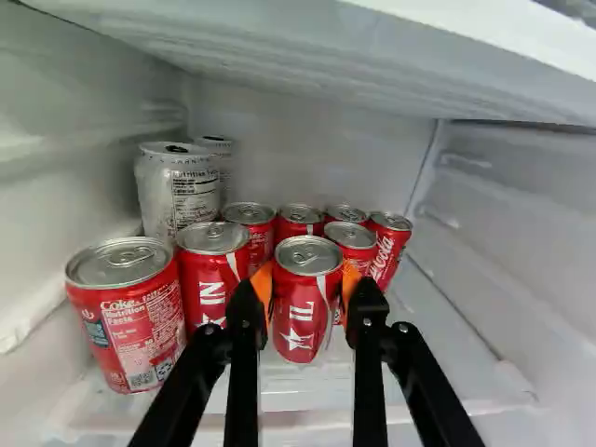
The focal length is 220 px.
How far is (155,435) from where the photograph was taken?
7.8 centimetres

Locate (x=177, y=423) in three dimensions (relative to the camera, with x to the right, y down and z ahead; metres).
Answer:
(-0.050, 0.073, 0.084)

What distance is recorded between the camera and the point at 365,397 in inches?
3.57

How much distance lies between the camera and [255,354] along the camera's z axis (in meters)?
0.111

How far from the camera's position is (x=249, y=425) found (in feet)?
0.268

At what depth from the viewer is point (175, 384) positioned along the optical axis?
0.312ft

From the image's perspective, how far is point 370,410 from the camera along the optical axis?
0.086m

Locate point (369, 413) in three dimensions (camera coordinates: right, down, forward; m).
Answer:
(0.024, 0.069, 0.085)

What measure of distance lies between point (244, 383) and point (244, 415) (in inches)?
0.51

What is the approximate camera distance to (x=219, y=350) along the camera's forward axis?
11.7cm

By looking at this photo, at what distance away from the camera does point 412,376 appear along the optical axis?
0.104 meters

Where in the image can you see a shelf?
[307,56]
